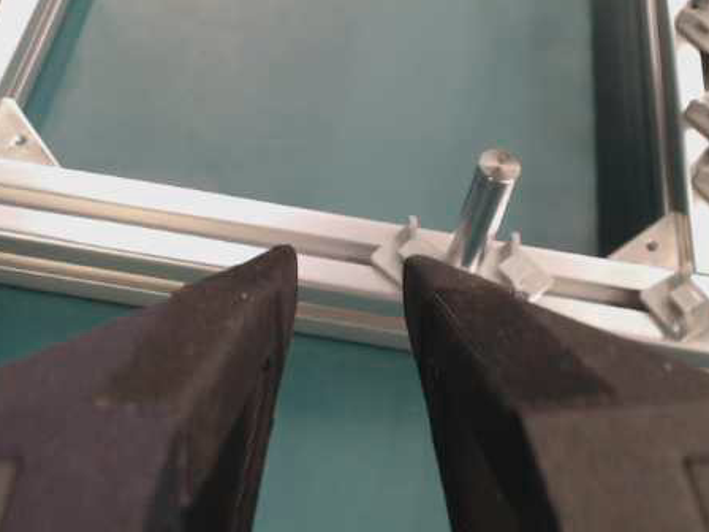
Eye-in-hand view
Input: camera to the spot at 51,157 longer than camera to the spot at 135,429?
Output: Yes
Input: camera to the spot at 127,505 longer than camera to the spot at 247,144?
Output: No
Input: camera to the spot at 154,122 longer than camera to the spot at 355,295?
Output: Yes
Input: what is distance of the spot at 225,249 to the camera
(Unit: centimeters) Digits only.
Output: 32.2
